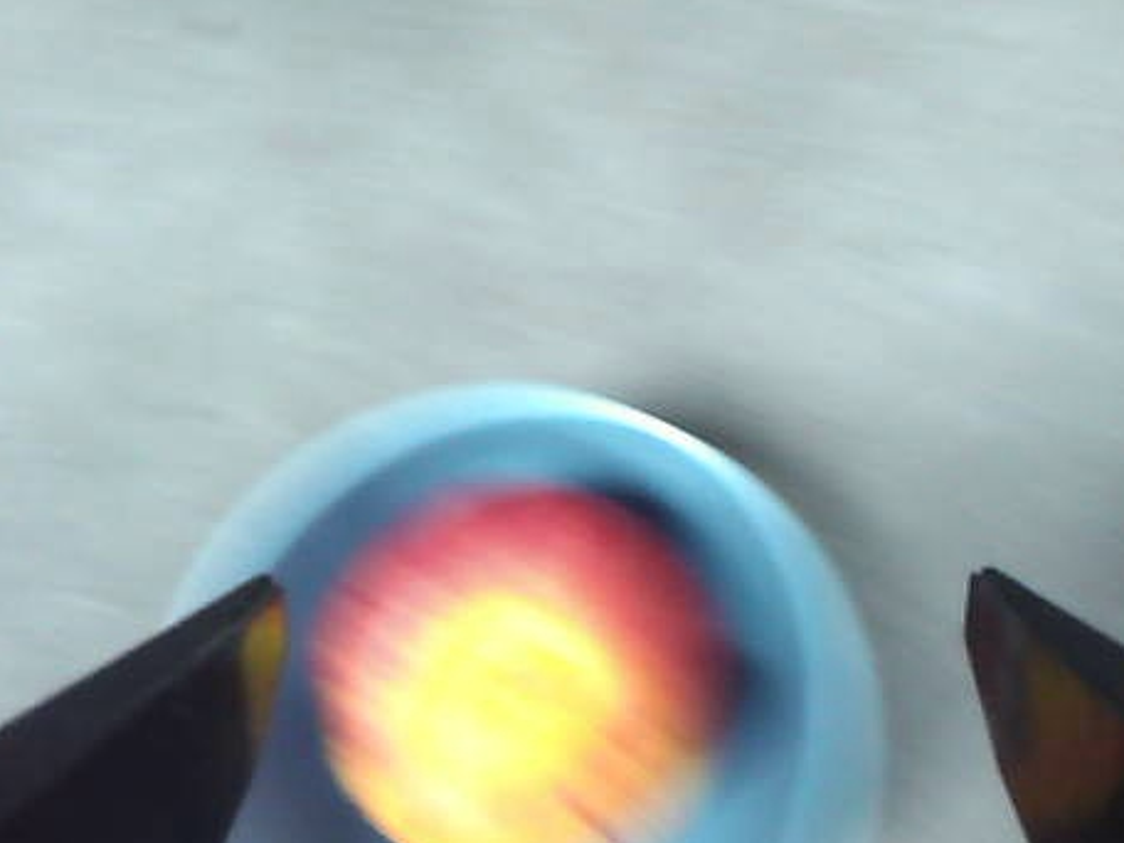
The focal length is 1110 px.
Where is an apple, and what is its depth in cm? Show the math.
Pixel: (521, 654)
Edges: (378, 827), (666, 540)
Apparent span = √((666 - 378)² + (827 - 540)²) = 407 px
Actual span ≈ 7.0 cm
Depth = focal length · actual span / apparent span = 1110 · 7.0 / 407 = 19.1 cm
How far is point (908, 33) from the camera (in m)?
0.29
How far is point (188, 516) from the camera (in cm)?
26.4
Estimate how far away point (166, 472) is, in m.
0.27
